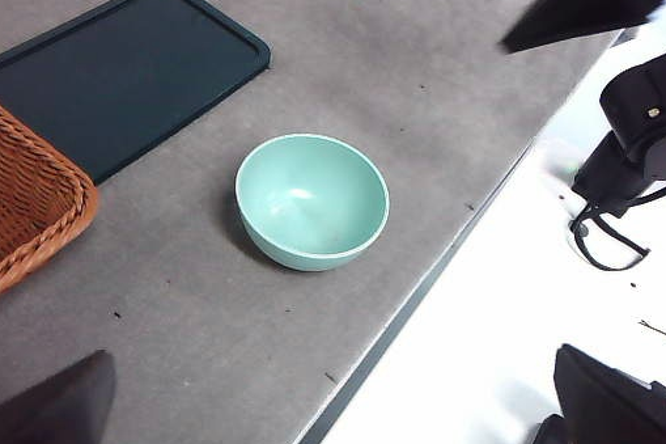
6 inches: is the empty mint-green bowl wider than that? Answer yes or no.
no

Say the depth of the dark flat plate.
approximately 21.8 inches

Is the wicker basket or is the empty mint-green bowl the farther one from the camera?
the empty mint-green bowl

